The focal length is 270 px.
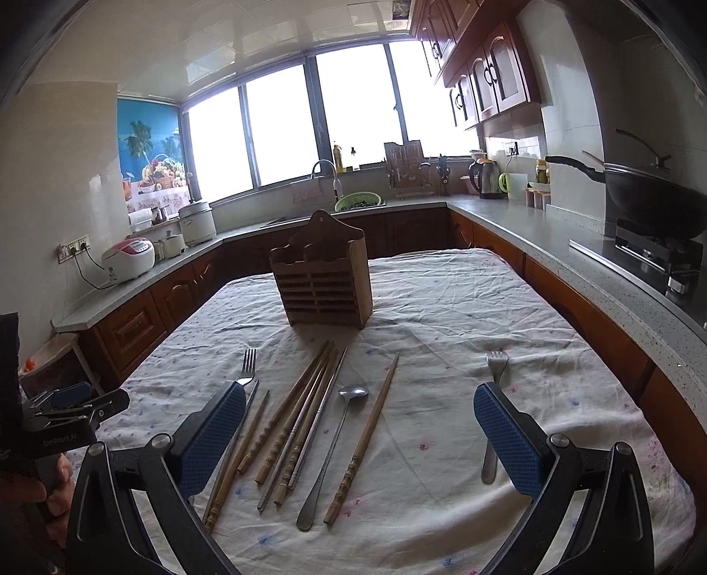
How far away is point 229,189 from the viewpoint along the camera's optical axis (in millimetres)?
2200

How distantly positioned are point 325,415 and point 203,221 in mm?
1895

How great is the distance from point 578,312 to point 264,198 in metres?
2.229

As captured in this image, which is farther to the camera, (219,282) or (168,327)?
(219,282)

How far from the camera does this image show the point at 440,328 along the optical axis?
39.4 cm

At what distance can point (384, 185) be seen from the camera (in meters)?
1.885

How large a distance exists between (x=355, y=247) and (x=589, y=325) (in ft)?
1.356

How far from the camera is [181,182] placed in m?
1.971

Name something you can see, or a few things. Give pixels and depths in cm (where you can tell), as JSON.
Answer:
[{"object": "black wok", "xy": [654, 203]}, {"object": "slatted wooden utensil holder", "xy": [324, 282], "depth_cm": 42.0}, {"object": "fork", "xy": [245, 366], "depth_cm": 37.7}, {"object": "spoon", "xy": [353, 393], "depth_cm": 29.5}]

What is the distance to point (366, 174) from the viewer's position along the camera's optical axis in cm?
187.9

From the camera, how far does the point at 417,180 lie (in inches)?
67.43

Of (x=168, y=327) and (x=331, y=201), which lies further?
(x=331, y=201)

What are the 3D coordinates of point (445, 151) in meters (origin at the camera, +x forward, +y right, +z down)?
(1.894, 0.699, -1.235)

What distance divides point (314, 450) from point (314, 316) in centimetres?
25.5

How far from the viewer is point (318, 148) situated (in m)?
1.996

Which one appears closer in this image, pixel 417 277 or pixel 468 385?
pixel 468 385

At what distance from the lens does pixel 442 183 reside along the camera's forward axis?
5.498 feet

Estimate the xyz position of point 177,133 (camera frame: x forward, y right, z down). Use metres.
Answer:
(1.794, -1.749, -1.633)
